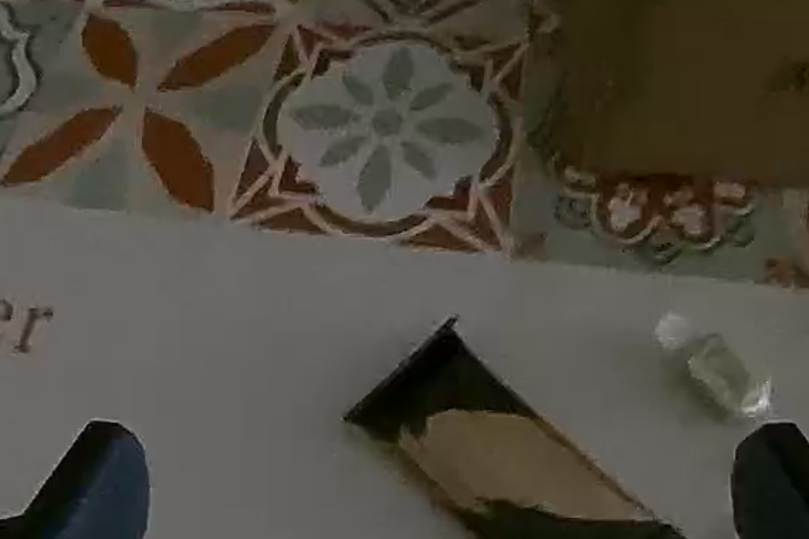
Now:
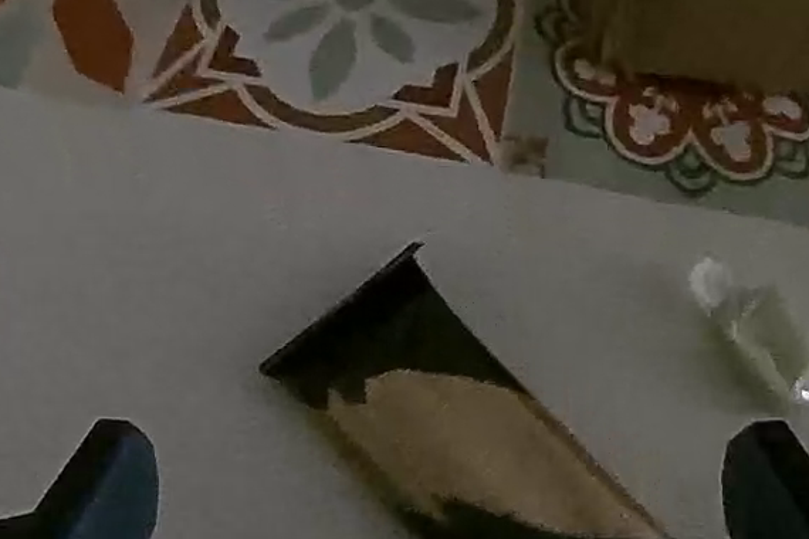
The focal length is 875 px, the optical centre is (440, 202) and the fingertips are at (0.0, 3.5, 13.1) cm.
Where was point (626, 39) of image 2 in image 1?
[600, 153]
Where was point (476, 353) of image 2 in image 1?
[503, 395]
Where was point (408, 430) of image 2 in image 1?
[458, 453]
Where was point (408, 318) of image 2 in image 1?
[450, 373]
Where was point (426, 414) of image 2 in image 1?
[470, 441]
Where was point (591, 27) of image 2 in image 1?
[573, 141]
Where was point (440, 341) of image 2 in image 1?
[476, 387]
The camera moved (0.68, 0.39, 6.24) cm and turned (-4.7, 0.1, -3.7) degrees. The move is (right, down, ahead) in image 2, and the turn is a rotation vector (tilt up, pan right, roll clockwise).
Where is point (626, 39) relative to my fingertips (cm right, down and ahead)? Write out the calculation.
In image 1: (600, 153)
Lens distortion: too large to triangulate
Estimated depth ≈ 19.9 cm
Right of the camera ≈ 4.4 cm
Down from the camera ≈ -3.8 cm
From the fingertips = (right, down, depth) − fingertips = (4.4, -3.8, 19.9) − (0.0, 3.5, 13.1) = (4.4, -7.3, 6.8) cm
Between the fingers? no
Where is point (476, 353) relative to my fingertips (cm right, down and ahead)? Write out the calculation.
In image 1: (503, 395)
Lens distortion: too large to triangulate
Estimated depth ≈ 16.5 cm
Right of the camera = (x − centre x) × depth / focal length = (476 − 440) × 16.5 / 875 = 0.7 cm
Down from the camera = (y − centre y) × depth / focal length = (353 − 202) × 16.5 / 875 = 2.8 cm
From the fingertips = (right, down, depth) − fingertips = (0.7, 2.8, 16.5) − (0.0, 3.5, 13.1) = (0.7, -0.7, 3.4) cm
Between the fingers? no
